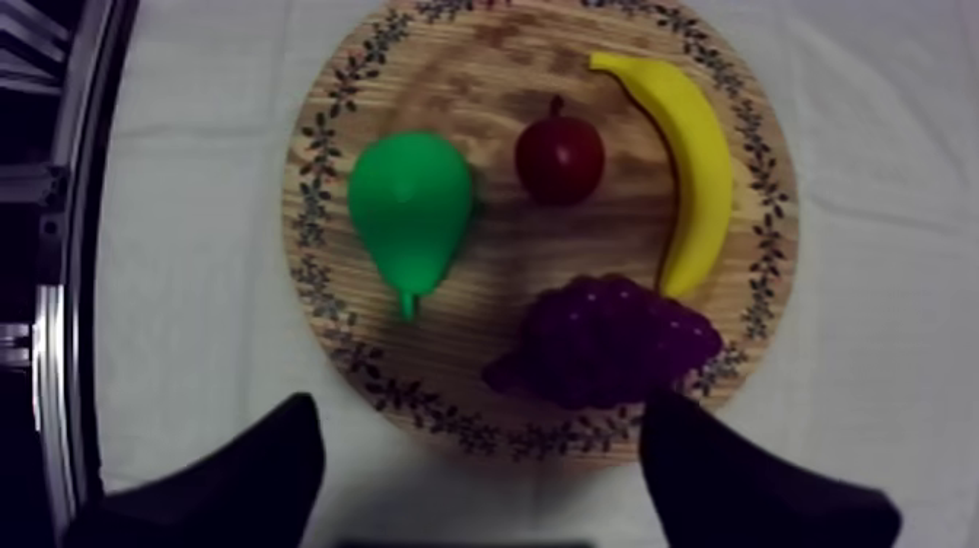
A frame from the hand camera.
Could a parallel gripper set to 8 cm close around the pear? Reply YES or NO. YES
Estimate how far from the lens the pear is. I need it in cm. Around 25.6 cm.
